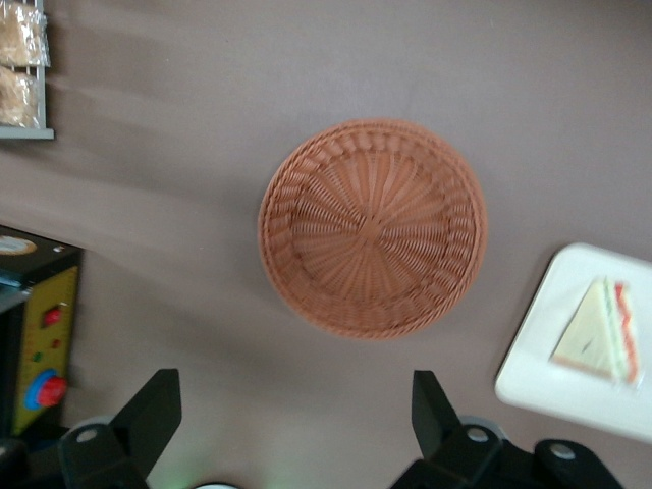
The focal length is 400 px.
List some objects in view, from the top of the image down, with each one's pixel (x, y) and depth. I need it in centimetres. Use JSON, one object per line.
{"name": "gray metal rack", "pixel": [19, 132], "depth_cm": 49.2}
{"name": "round wicker basket", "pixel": [375, 228], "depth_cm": 54.8}
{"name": "black and yellow machine", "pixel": [39, 276], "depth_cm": 49.6}
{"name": "white rectangular tray", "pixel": [527, 379], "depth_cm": 61.9}

